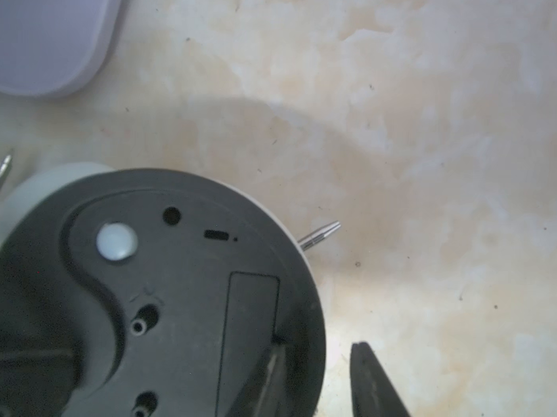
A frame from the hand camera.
In the gripper's forward direction, the gap from the tips to the lilac tray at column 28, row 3 measures 9 cm.
In the end effector frame, the vertical misalignment between the approach axis and the lilac tray is 11 cm up.
To line the gripper up with the lilac tray, it needs to move 14 cm to the left.
